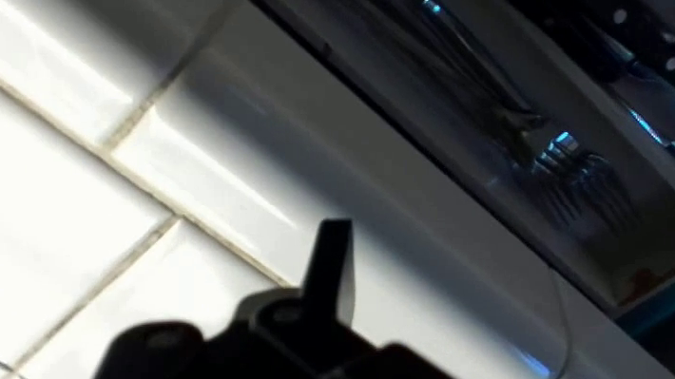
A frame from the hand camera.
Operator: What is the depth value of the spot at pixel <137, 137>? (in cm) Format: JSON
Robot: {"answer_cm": 19.4}
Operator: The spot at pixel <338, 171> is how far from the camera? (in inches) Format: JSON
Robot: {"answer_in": 8.0}
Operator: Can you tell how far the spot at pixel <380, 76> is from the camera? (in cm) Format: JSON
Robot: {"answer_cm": 33.8}
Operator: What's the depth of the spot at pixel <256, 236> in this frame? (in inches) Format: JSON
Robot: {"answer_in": 8.2}
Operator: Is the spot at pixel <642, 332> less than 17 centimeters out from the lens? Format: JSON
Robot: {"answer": false}
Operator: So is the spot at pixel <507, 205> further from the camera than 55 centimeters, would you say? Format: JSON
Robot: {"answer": false}
